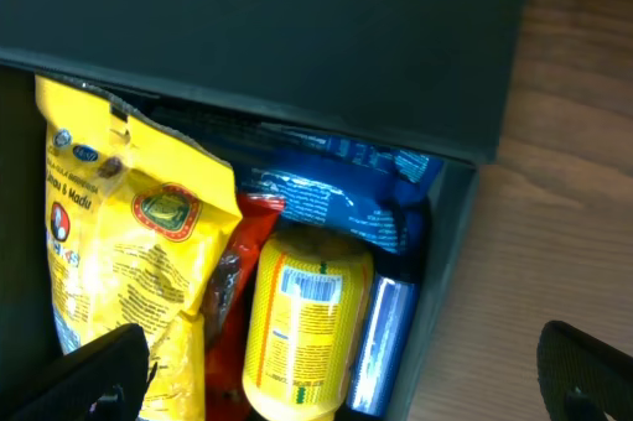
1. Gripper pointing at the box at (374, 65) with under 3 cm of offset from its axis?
no
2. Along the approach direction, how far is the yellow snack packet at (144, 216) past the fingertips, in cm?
It's 7.3 cm.
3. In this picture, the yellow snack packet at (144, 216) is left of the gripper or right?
Left, judging by the image.
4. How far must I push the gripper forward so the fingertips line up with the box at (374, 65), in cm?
7.7 cm more.
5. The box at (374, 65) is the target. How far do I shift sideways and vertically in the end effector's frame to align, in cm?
Move the gripper 1.3 cm right and 5.8 cm up.
